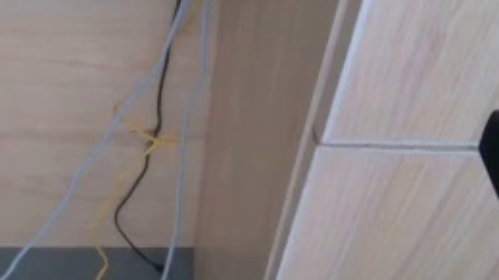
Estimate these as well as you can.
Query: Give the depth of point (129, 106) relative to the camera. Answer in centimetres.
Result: about 106.7 centimetres
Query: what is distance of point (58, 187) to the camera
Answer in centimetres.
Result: about 119.5 centimetres
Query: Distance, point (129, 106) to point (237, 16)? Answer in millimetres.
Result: about 407 millimetres
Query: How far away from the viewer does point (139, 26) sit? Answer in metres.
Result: about 0.960 metres
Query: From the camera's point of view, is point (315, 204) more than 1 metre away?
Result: no
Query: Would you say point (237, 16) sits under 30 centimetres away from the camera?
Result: no
